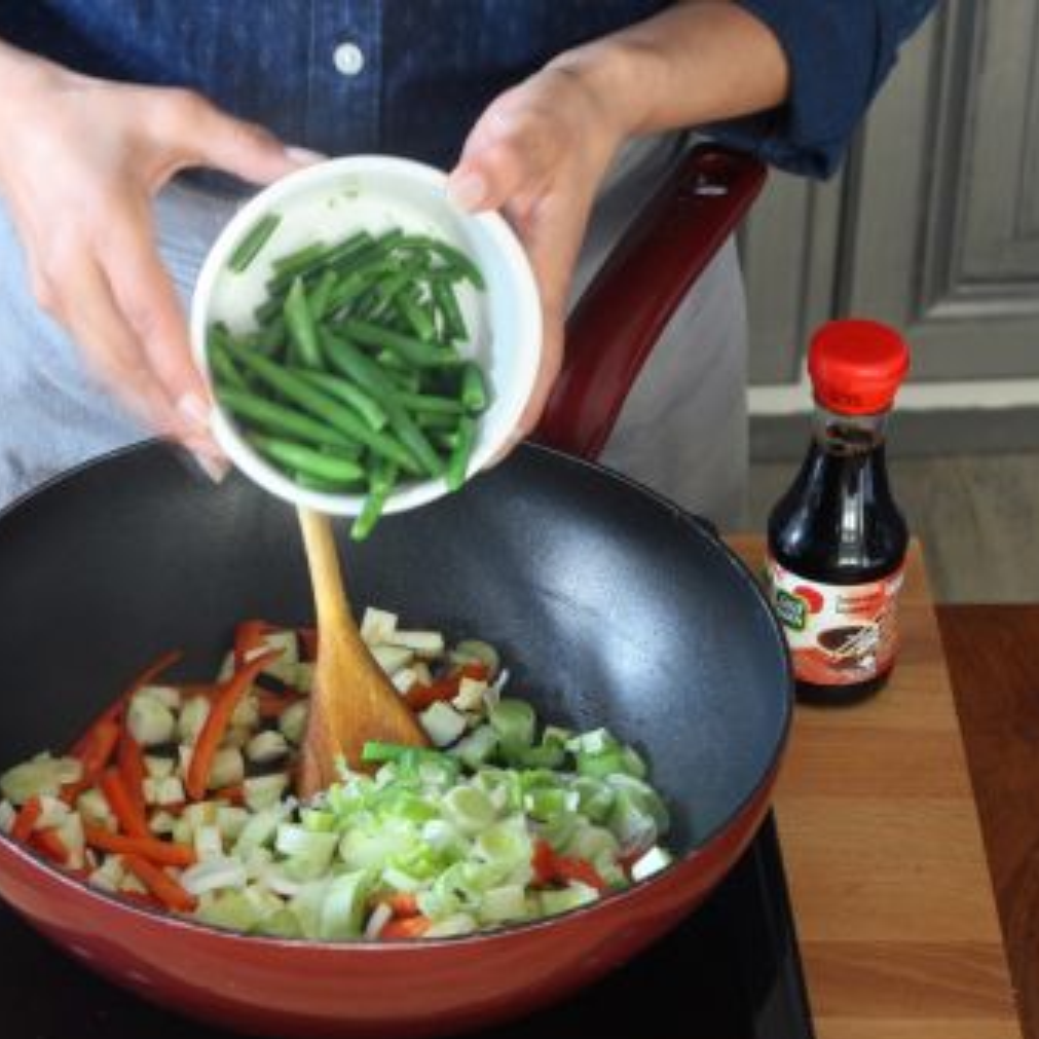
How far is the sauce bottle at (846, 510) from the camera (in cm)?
151.9
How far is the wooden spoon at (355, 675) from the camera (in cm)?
143.5
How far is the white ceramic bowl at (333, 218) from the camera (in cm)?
128.9
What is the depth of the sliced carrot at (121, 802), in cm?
140.4
